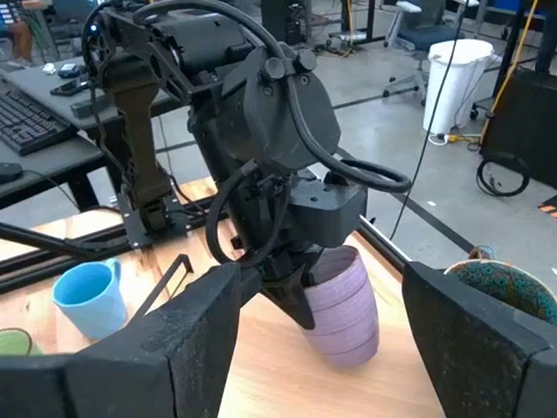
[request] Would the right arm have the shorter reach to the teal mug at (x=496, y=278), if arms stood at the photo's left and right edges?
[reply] Yes
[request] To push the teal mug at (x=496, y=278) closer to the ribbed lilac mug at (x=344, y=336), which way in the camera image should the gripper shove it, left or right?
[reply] Left
